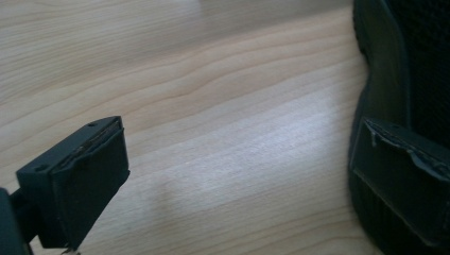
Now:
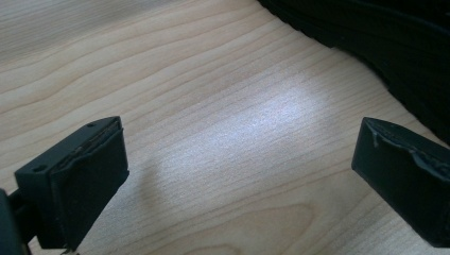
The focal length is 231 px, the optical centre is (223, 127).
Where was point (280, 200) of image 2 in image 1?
hidden
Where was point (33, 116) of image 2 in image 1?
[180, 107]
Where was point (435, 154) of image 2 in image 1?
on the gripper
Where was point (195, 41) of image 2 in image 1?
[312, 59]
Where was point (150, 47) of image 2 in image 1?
[272, 59]
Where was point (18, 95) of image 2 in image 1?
[165, 88]
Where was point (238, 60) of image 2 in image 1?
[352, 78]
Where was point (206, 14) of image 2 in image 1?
[318, 35]
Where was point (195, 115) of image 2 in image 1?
[320, 122]
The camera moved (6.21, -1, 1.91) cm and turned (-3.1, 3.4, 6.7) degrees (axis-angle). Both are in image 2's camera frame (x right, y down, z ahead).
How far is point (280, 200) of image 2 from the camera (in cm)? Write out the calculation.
Same point in image 1: hidden, so can't triangulate
Estimated depth ≈ 10.2 cm
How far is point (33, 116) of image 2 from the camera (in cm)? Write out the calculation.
Same point in image 1: (180, 107)
Lens distortion: small
Without the rotation = (180, 107) rotated by (3.1, -3.4, -6.7) degrees = (163, 100)
Disparity in x = 163 − 33 = 130 px
Pixels from centre = 163 − 223 = -60 px
Depth = (focal length × move right − pixels from centre × move ahead) / disparity = (231 × 6.21 − (-60) × 1.91) / 130 = (1434.51 − (-114.6)) / 130 = 1549.11 / 130 = 11.9 cm
